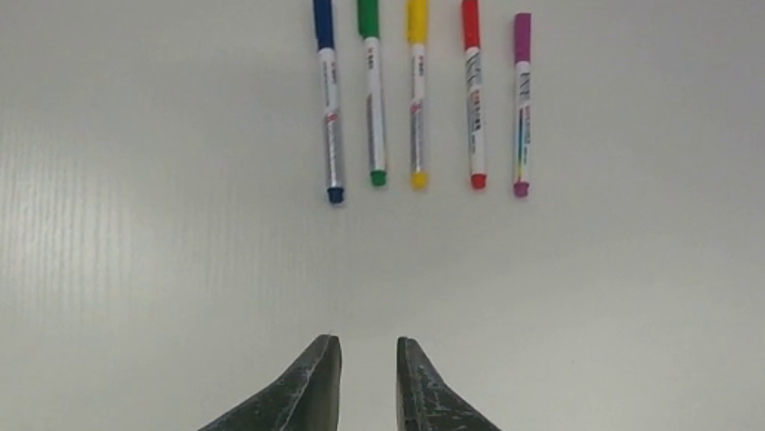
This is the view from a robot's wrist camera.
Q: Does the yellow-capped pen located at (418,3) sit on the left-hand side of the gripper in this picture? Yes or no?
A: No.
Q: Lateral offset, tool tip to the red cap located at (471,3)? Tell me briefly.
A: Just about 2.0 inches right.
Q: How much space is there between your fingertips and the magenta cap located at (523,21)? Tell me briefly.
A: About 13.9 inches.
Q: How deep is the red cap located at (471,3) relative to the fingertips, in the gripper's pointing direction? Tell me briefly.
A: About 13.0 inches along the axis.
Q: Forward gap along the gripper's axis between gripper tips and the yellow-capped pen located at (418,3)? Tell me briefly.
A: 12.5 inches along the approach axis.
